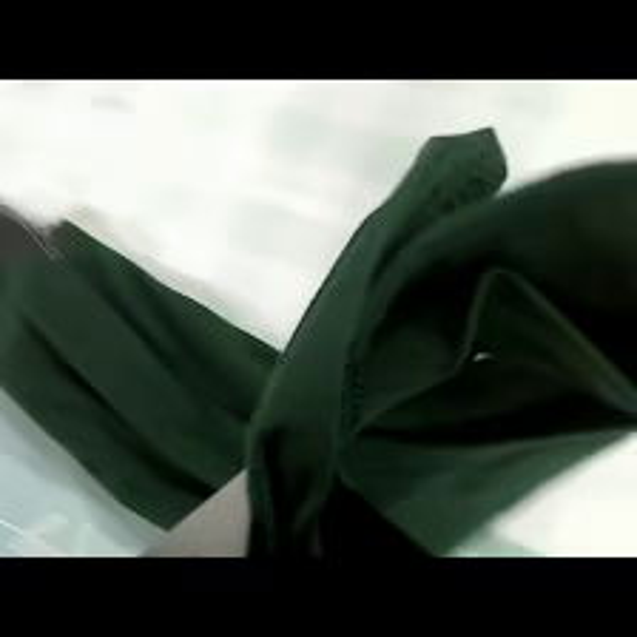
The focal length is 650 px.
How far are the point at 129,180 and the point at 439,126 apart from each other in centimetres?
24.4

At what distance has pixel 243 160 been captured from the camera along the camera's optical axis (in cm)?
50.6

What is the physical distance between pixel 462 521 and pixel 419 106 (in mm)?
298

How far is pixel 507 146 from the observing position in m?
0.459

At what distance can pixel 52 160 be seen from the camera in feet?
1.794

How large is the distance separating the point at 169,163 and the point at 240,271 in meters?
0.114

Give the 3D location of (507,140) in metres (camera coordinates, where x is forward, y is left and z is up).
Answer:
(0.460, -0.163, 0.150)

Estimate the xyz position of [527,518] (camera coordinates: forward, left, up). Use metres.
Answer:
(0.405, -0.156, -0.102)

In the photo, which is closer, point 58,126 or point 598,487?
point 598,487

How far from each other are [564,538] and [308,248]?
0.255 metres

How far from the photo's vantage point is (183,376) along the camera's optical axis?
0.452 meters

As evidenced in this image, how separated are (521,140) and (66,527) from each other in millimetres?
424

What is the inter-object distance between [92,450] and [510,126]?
374 millimetres

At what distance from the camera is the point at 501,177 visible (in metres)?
0.448

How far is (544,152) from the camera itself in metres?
0.453

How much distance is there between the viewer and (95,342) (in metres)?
0.467

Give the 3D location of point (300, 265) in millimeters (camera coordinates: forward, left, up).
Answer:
(475, -17, 64)

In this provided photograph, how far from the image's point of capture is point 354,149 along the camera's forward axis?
48.6cm

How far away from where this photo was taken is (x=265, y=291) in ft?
1.564
